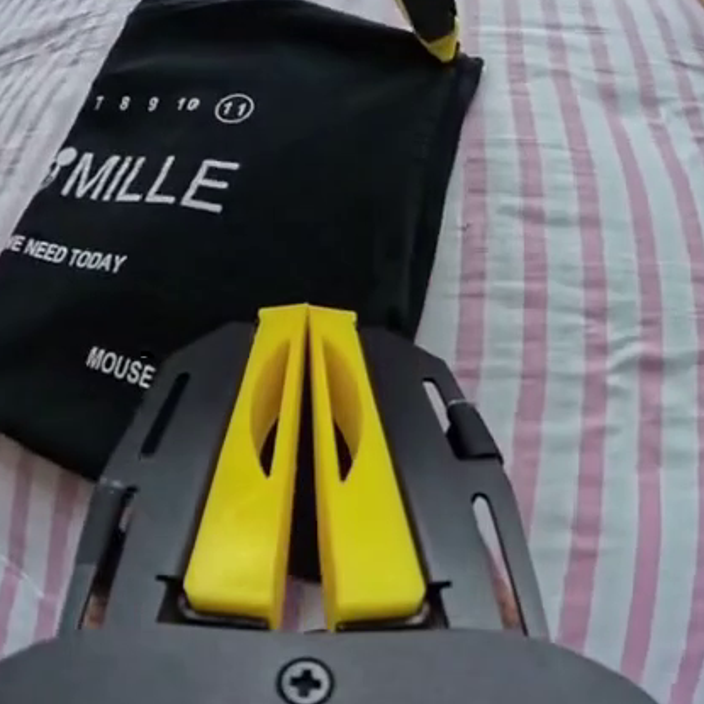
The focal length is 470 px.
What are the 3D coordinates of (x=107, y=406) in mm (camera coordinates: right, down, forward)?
(-159, 38, 285)

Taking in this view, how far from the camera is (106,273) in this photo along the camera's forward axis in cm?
31.2

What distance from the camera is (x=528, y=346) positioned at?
0.29m

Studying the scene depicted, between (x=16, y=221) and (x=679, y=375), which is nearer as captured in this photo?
(x=679, y=375)

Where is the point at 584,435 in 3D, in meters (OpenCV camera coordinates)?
(0.142, 0.051, 0.270)

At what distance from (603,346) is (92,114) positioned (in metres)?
0.47

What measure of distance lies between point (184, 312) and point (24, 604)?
248 millimetres

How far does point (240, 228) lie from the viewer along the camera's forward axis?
0.32 m

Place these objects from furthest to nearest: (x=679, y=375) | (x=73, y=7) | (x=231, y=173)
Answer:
(x=73, y=7), (x=231, y=173), (x=679, y=375)

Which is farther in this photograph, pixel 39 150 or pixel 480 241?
pixel 39 150

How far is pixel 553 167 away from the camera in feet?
1.07

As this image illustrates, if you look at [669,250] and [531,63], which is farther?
[531,63]

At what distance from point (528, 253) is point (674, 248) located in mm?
114

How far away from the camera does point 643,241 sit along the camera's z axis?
0.30 metres

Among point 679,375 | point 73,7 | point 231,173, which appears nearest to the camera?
point 679,375

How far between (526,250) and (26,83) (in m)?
0.62

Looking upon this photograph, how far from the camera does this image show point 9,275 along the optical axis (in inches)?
12.69

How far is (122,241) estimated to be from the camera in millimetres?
319

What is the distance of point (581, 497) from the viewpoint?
0.26m

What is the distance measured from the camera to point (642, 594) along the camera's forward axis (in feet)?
0.77

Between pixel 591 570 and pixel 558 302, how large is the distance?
0.547 feet

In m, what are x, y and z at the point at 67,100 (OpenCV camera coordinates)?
(-0.315, -0.277, 0.420)

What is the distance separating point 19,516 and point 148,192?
26.7 cm
